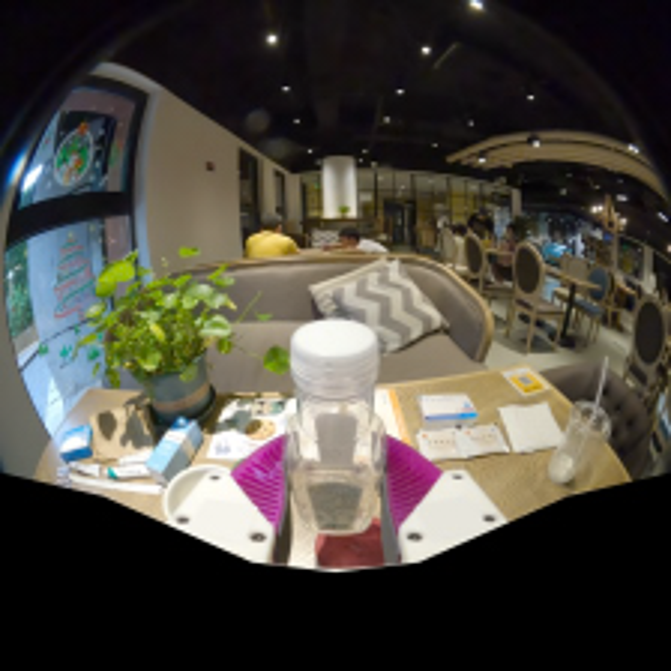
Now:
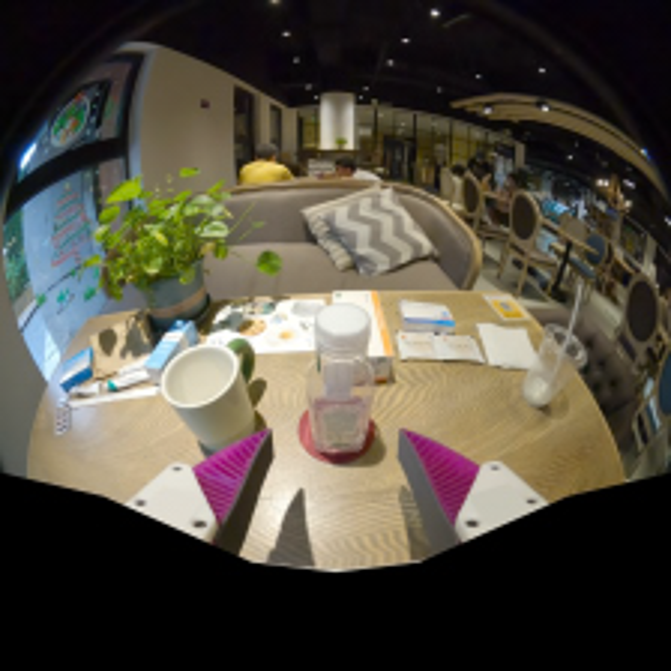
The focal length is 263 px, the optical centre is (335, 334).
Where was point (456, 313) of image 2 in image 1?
[477, 399]
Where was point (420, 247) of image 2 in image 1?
[430, 320]
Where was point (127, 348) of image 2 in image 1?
[127, 437]
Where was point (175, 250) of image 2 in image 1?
[174, 341]
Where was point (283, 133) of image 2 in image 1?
[287, 201]
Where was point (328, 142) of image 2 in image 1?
[331, 210]
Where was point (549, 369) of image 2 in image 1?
[575, 445]
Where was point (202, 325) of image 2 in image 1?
[206, 423]
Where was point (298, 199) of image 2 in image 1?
[304, 275]
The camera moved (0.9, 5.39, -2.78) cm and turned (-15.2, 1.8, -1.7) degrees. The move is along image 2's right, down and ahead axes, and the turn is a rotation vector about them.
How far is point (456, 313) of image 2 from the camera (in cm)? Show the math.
Match in image 1: (477, 399)
Lens distortion: too large to triangulate
Depth by eye ≈ 48.7 cm
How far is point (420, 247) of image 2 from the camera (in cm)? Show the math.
Match in image 1: (430, 320)
Lens distortion: too large to triangulate
Depth by eye ≈ 111.9 cm
